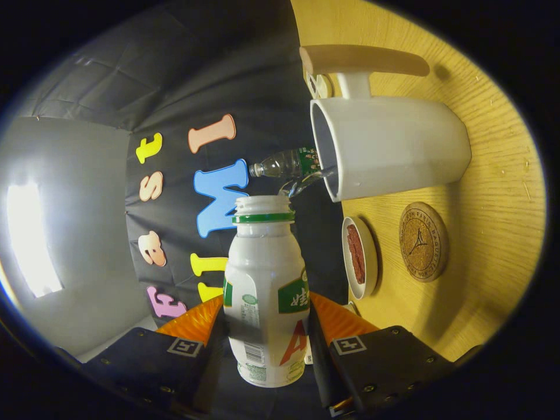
pixel (108, 172) further from lens than pixel (256, 119) Yes
checking depth order, pixel (296, 85) or pixel (117, 260) nearer the camera? Pixel (296, 85)
please estimate depth for pixel (112, 188) 101.8 cm
what is distance between pixel (112, 188) and pixel (115, 290) 88.8 cm
How far is pixel (137, 289) beyond pixel (115, 290) as seen from the camera? 17.9 cm
So how far is pixel (137, 289) from pixel (117, 260)? 32.0 cm
how far away is pixel (108, 172) from pixel (256, 119) 120.6 cm
